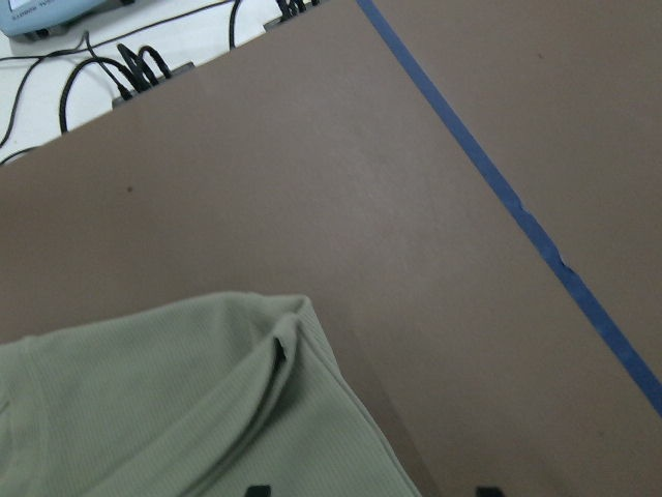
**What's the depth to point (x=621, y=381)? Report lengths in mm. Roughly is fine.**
240 mm

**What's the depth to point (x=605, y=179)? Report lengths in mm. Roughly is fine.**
282 mm

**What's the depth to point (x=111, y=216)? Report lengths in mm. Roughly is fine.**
333 mm

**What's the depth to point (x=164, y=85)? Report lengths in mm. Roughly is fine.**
372 mm

